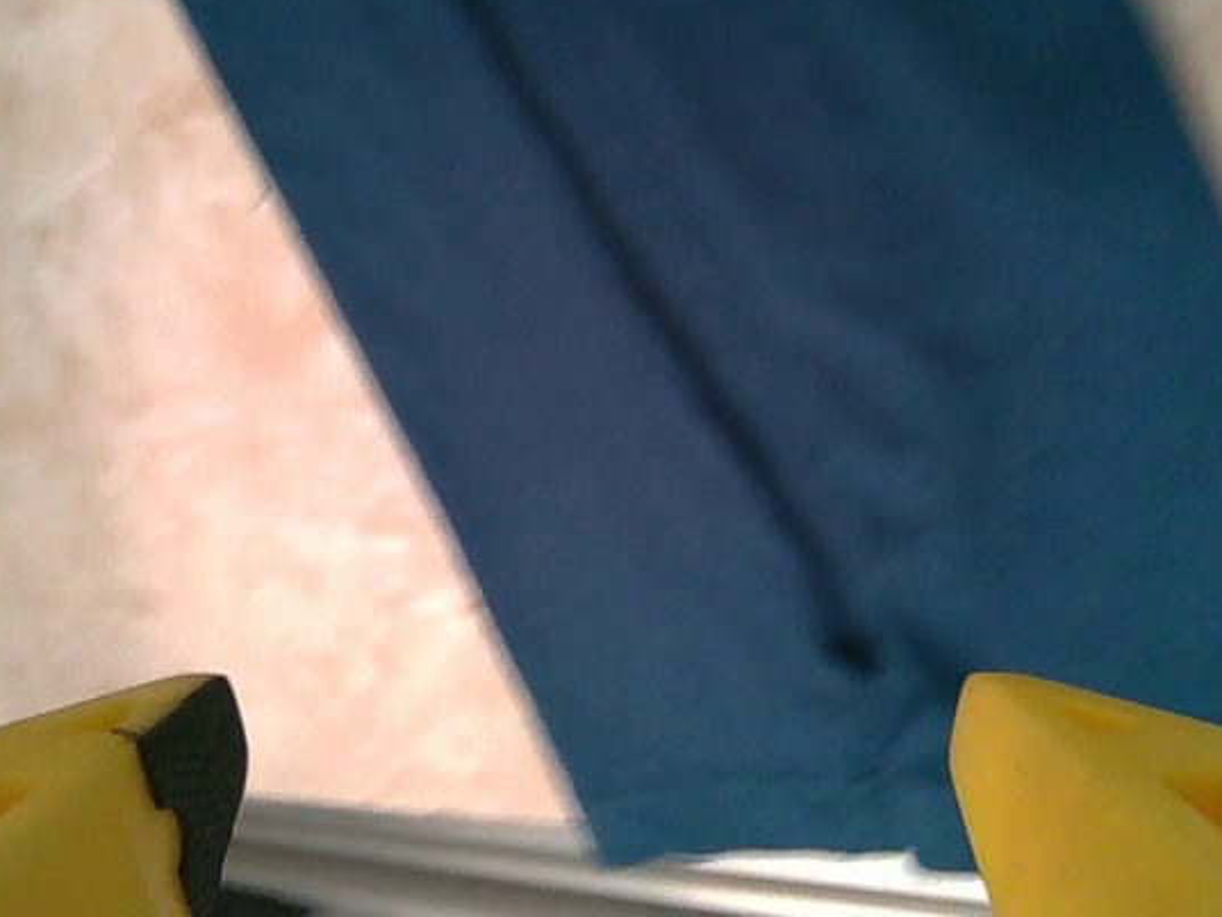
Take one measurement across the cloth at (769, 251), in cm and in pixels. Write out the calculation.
Physical size ≈ 21.7 cm
Endpoints: (406, 433), (1155, 60)
Size in pixels = √((1155 − 406)² + (433 − 60)²) = 837 px
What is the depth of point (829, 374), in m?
0.215
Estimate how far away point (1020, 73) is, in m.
0.178
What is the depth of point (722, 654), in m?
0.252
